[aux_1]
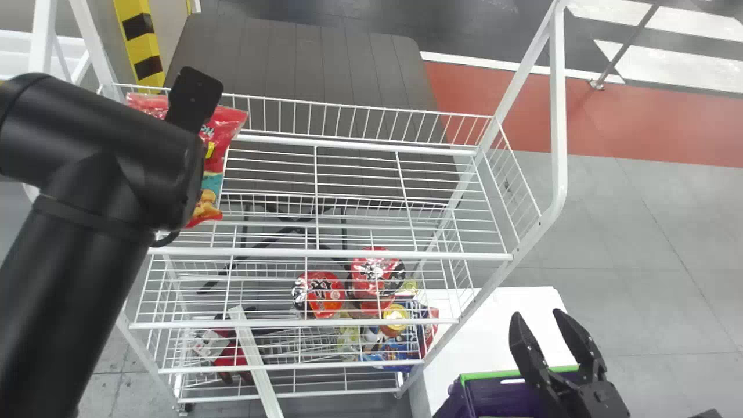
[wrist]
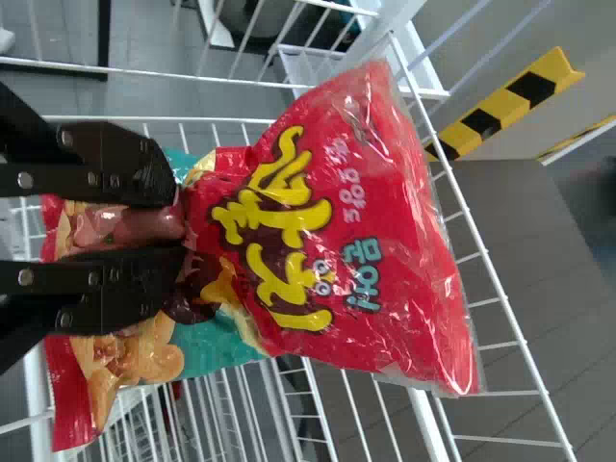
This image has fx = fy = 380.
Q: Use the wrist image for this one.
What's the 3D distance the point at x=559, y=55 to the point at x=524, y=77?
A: About 10.7 centimetres, straight-line.
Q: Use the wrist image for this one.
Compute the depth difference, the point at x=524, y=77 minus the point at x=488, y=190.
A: My estimate is 39.4 centimetres.
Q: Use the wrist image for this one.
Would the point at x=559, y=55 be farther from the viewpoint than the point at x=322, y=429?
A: Yes
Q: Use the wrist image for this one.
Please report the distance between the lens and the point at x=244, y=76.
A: The depth is 160.2 centimetres.
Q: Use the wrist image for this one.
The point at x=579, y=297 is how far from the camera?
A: Looks like 74.0 centimetres.
